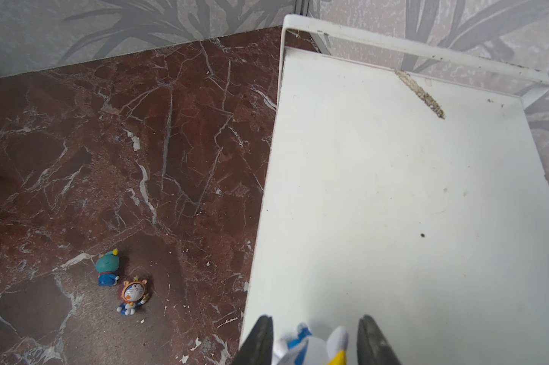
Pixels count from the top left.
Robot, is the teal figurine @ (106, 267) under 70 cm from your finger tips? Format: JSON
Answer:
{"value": true}
